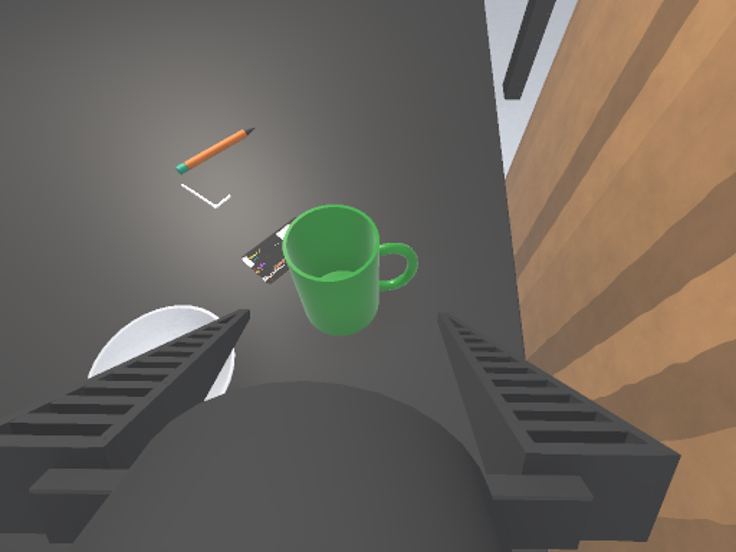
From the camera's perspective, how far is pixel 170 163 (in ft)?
1.639

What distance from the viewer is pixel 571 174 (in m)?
0.807

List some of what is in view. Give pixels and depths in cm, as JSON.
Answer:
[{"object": "marker", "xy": [213, 151], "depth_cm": 49.7}, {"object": "mug", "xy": [339, 253], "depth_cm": 36.5}, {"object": "hex key", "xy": [204, 199], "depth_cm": 45.6}, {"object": "card", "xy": [269, 256], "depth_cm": 40.9}]

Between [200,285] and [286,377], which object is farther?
[200,285]

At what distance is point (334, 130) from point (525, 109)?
6.546 feet

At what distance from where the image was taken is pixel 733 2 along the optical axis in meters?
0.428

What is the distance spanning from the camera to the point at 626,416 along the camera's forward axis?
1.800 feet

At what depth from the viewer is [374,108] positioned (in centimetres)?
55.9

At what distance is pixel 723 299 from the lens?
404 mm

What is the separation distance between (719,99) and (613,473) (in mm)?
583

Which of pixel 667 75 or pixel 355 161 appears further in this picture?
pixel 667 75

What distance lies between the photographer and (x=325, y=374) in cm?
33.6

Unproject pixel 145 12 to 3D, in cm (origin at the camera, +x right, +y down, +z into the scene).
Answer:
(-47.8, -56.8, 75.9)

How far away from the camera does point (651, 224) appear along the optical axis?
53.2 centimetres

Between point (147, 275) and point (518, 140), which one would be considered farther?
point (518, 140)

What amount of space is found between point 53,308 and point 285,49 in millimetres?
571

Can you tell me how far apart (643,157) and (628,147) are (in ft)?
0.165

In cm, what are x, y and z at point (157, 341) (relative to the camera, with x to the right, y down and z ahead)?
(-20.8, 6.5, 34.8)
